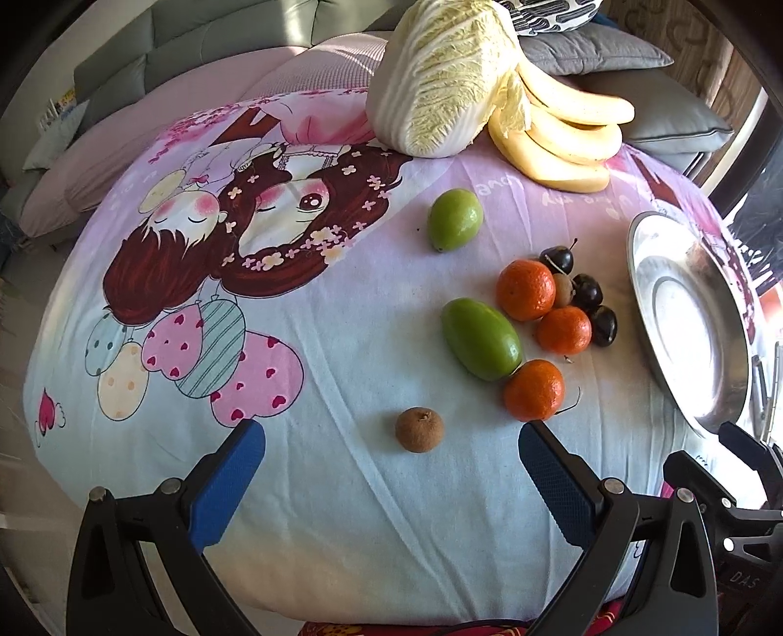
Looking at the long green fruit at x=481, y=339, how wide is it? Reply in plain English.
The long green fruit at x=481, y=339 is approximately 37 mm in width.

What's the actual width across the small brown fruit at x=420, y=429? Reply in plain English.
Width-wise, the small brown fruit at x=420, y=429 comes in at 26 mm.

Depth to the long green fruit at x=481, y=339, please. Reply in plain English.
The long green fruit at x=481, y=339 is at a depth of 160 mm.

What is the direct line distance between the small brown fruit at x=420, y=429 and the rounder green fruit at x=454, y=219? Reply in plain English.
Taking depth into account, the small brown fruit at x=420, y=429 and the rounder green fruit at x=454, y=219 are 139 mm apart.

